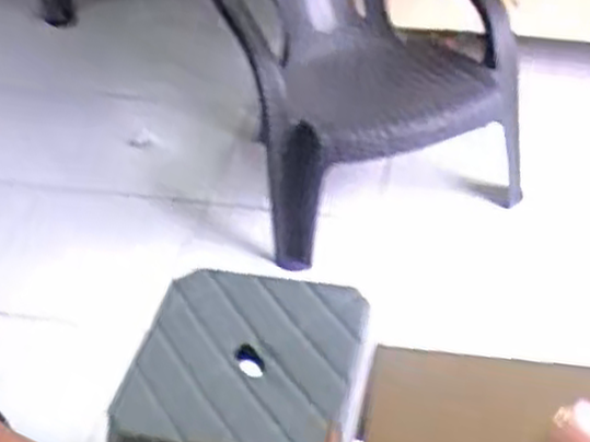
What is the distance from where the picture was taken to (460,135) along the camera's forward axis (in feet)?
5.715

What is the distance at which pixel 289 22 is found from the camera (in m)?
1.683

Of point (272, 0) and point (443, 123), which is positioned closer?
point (443, 123)

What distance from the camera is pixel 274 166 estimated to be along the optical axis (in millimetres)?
1697

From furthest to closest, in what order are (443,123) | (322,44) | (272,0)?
(322,44)
(272,0)
(443,123)

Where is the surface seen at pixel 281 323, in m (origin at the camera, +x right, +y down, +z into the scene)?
(-0.015, 0.124, 1.042)

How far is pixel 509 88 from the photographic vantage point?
65.71 inches

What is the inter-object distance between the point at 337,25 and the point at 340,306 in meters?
0.975

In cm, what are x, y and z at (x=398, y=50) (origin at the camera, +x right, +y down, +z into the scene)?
(22.5, -36.8, 180.9)

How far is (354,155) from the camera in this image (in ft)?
5.325

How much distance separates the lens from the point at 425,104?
1.804 meters

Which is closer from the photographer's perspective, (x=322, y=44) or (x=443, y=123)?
(x=443, y=123)

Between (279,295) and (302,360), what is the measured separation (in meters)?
0.095

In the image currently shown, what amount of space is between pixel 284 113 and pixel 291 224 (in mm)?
242

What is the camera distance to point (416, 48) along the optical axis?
1.864m

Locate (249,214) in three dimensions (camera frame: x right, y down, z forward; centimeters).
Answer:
(-9.8, -1.4, 184.9)

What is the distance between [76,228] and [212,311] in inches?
45.95

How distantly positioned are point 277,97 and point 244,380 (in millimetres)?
730

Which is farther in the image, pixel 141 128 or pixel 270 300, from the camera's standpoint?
pixel 141 128

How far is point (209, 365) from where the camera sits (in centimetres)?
103.1

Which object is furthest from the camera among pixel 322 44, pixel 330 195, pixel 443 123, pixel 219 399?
pixel 330 195

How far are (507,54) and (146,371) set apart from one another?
1.265 metres

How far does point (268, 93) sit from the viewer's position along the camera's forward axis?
5.337 feet
